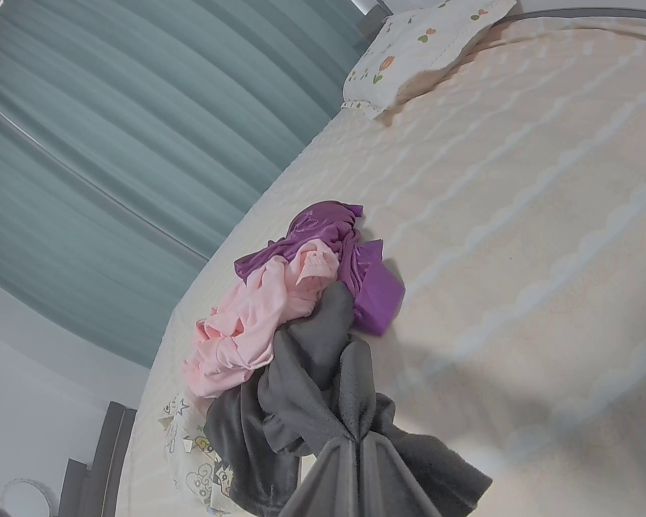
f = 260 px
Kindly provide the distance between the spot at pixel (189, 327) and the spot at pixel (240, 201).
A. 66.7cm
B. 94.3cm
B
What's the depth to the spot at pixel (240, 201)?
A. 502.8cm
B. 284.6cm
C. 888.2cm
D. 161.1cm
D
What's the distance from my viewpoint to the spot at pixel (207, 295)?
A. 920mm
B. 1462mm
A
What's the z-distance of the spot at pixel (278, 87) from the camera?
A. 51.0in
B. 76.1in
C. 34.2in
A
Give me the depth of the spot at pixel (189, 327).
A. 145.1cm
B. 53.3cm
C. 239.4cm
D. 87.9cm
D
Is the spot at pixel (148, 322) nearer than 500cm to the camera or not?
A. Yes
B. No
A
